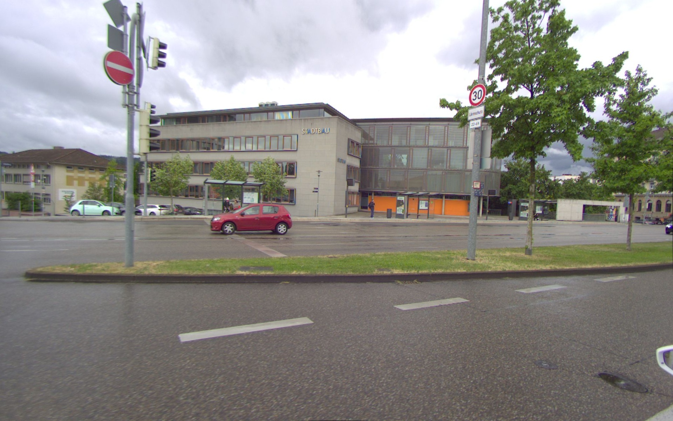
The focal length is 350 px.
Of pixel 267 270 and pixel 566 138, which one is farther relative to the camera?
pixel 566 138

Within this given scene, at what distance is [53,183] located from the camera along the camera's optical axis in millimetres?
62626

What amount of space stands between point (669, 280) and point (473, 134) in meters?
5.56

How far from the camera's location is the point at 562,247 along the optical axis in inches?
515

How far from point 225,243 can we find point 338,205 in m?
30.9

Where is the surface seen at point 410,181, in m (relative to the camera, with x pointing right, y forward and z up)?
(10.68, 51.62, 4.50)

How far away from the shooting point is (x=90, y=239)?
38.8ft

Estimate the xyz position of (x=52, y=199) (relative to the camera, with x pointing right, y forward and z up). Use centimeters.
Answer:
(-5199, 6268, 240)

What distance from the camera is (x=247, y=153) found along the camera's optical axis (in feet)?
149

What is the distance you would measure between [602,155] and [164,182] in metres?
30.9

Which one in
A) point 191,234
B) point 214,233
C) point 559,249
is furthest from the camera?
point 214,233

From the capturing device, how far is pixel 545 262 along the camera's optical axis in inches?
366

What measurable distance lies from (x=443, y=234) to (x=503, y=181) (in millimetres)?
50820

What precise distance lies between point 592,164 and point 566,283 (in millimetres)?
9006

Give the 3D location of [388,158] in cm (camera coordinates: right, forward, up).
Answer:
(763, 5271, 808)

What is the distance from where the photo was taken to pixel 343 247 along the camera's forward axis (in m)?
12.2

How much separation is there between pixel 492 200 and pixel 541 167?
977cm

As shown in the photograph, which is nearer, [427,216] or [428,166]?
[427,216]

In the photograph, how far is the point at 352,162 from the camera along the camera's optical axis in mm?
46197

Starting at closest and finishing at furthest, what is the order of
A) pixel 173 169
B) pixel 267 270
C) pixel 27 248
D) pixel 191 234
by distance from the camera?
pixel 267 270, pixel 27 248, pixel 191 234, pixel 173 169

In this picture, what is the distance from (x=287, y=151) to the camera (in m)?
43.2

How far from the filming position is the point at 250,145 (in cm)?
4507

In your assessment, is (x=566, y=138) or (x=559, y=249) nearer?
(x=566, y=138)
